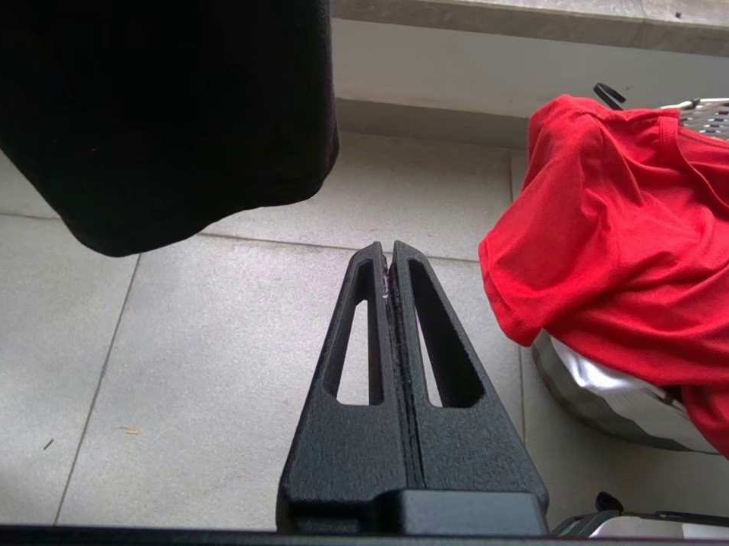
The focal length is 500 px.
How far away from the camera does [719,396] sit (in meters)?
0.370

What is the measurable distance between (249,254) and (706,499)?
29.37 inches

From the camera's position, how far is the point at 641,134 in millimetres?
482

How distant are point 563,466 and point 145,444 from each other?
58.3cm

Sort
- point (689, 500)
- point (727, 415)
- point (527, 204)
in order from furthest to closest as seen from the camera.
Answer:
point (689, 500) > point (527, 204) > point (727, 415)

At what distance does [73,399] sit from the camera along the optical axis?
2.255 feet

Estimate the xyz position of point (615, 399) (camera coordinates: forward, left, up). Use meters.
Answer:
(0.479, -0.238, -0.121)

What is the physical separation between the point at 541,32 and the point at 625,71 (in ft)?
0.510

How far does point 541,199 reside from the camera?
1.387 feet

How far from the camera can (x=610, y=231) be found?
1.321 ft

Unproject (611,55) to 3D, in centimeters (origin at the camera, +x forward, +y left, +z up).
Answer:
(73.0, -35.5, 31.4)

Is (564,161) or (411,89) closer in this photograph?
(564,161)

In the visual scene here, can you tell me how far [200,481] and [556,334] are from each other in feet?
1.661

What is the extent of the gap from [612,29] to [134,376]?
2.736 ft

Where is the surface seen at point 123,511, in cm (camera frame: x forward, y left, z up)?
(63.2, 32.1, -31.7)

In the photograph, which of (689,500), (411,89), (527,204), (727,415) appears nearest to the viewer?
(727,415)

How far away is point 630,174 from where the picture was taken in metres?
0.434

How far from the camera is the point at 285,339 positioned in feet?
2.453

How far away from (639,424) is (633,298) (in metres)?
0.178

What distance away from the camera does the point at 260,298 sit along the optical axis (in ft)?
2.536

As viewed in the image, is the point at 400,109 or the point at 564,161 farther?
the point at 400,109

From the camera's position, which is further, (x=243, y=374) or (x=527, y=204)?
(x=243, y=374)

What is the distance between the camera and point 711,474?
698 millimetres
